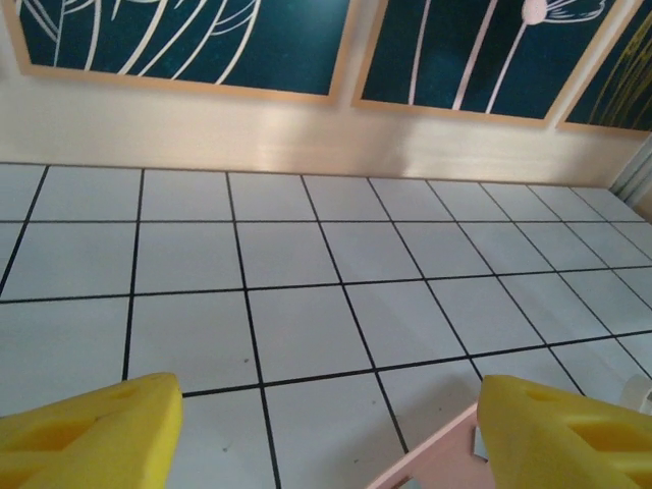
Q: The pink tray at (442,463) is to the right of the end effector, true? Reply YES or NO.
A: YES
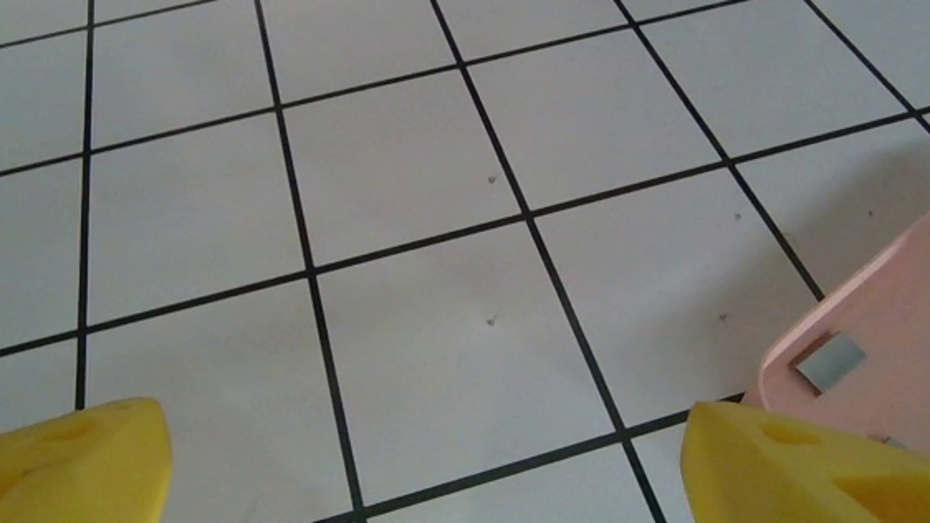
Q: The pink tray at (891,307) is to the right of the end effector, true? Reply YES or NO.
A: YES
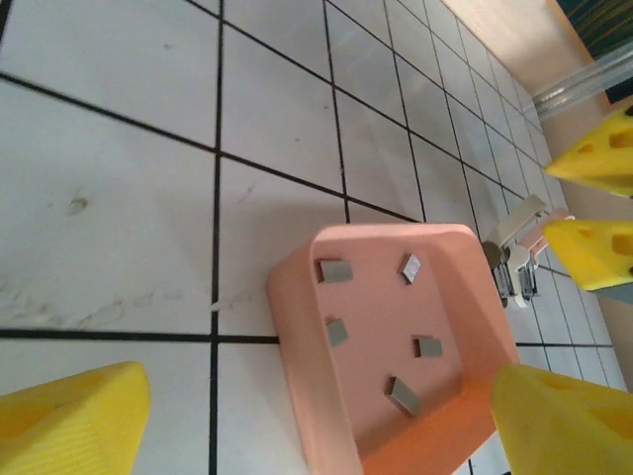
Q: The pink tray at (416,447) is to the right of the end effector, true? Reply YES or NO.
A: YES
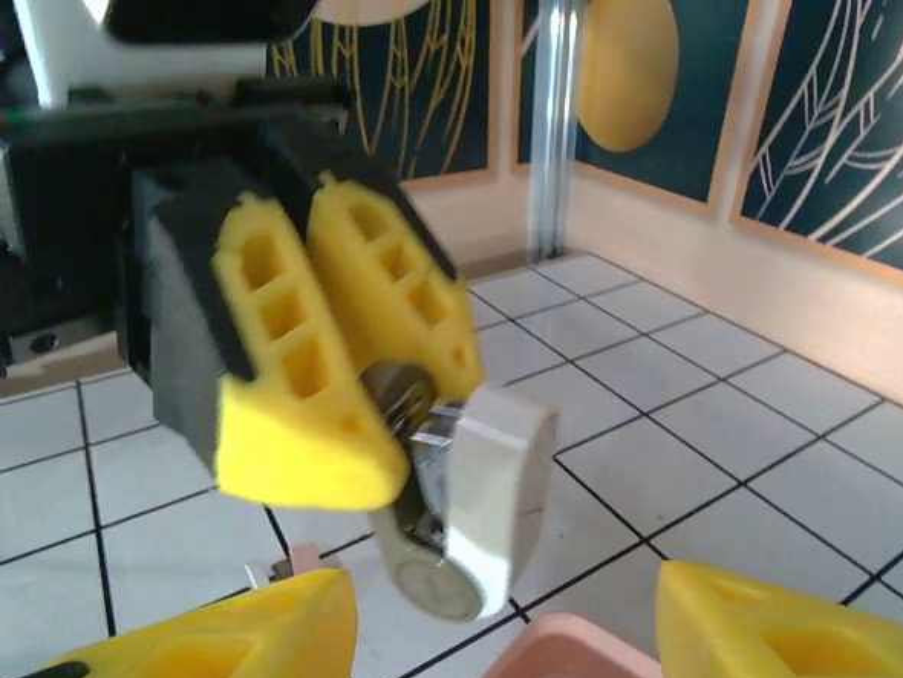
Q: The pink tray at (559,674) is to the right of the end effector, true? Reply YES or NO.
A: YES
